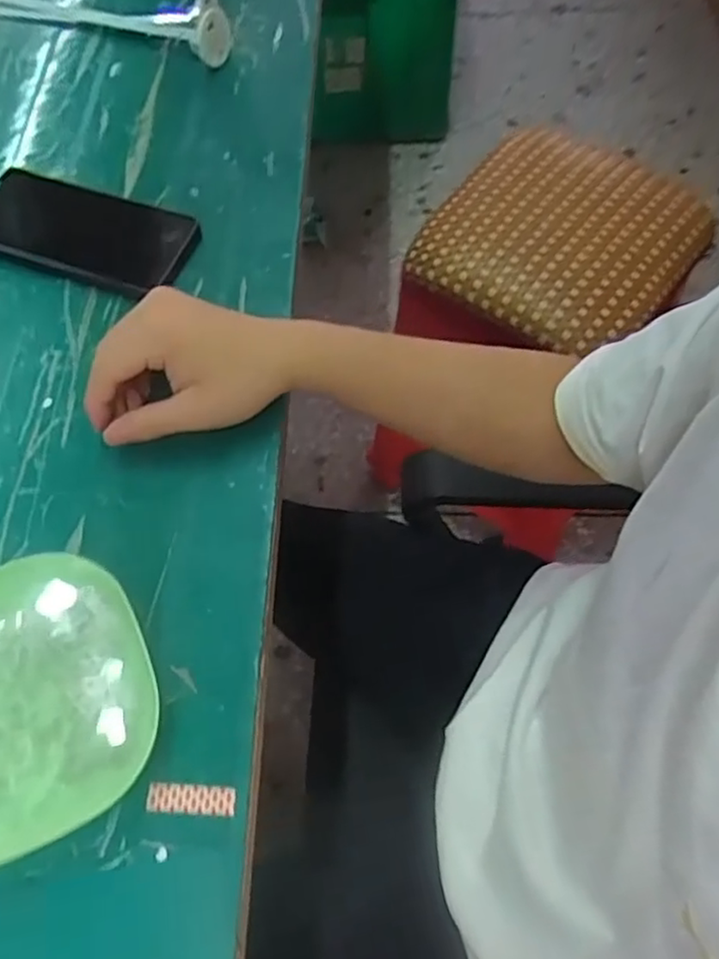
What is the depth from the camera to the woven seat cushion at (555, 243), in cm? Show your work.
Opposite edges: (410, 245), (712, 245)
Physical size across the view ≈ 34.6 cm
Apparent size = 712 - 410 = 302 px
Focal length ≈ 680 px
Distance from the camera = focal length · physical size / apparent size = 680 · 34.6 / 302 = 77.9 cm
